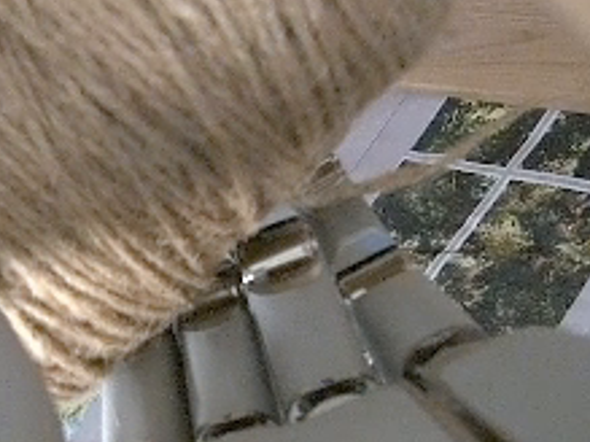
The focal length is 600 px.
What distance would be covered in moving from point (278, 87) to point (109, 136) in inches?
1.02

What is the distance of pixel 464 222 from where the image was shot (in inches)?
26.21

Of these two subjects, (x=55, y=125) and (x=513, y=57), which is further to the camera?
(x=513, y=57)

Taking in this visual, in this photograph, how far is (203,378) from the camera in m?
0.11

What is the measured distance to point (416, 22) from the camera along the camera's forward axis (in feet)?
0.34

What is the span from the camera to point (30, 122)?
8.3cm

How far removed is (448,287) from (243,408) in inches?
21.34

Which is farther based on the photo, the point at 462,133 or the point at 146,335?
the point at 462,133

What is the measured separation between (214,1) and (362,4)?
0.02 metres

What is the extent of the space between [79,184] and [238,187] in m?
0.03

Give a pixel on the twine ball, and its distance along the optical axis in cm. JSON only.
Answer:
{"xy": [181, 60], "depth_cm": 8.6}

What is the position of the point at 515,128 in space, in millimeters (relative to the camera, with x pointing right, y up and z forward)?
(215, 85, 724)

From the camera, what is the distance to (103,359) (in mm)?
99

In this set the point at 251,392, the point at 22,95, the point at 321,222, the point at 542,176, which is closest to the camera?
the point at 22,95

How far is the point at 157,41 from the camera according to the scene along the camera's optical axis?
85 mm

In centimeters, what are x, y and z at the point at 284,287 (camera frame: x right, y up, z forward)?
(-0.3, -1.1, 11.1)

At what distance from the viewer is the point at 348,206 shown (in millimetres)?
126

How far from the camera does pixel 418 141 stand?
2.516 ft
